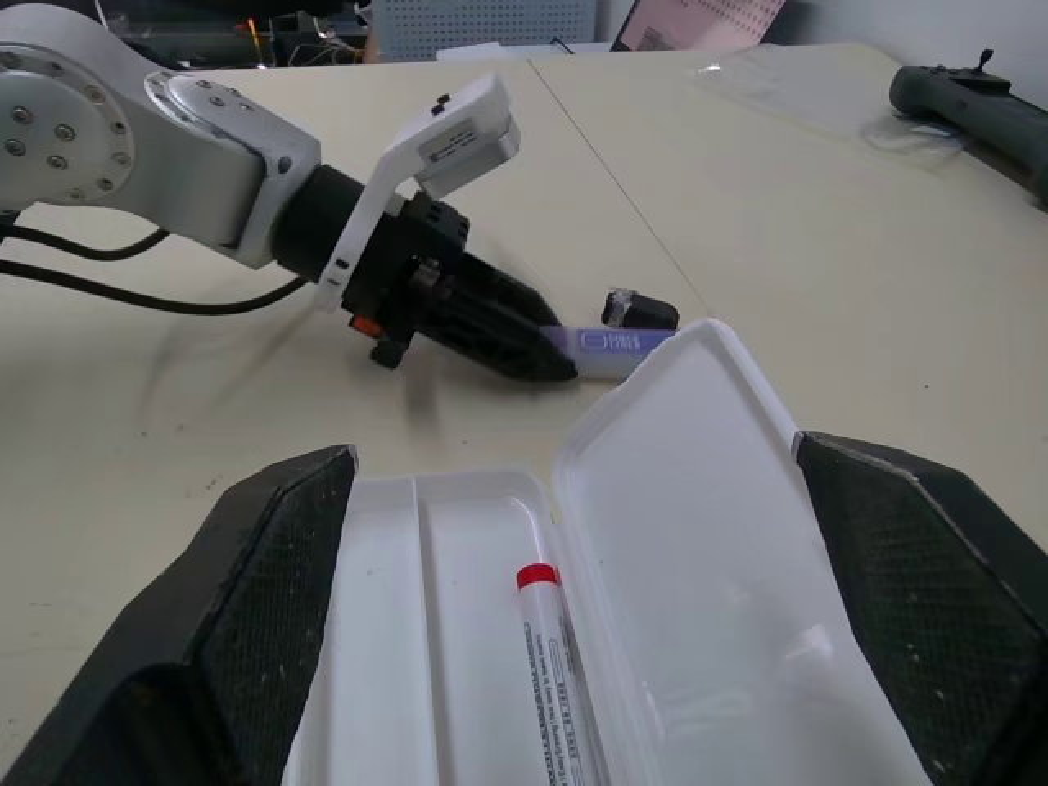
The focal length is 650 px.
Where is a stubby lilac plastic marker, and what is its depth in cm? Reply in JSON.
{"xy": [606, 352], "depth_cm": 30.6}
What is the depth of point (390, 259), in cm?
26.1
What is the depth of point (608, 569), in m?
0.21
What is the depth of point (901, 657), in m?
0.07
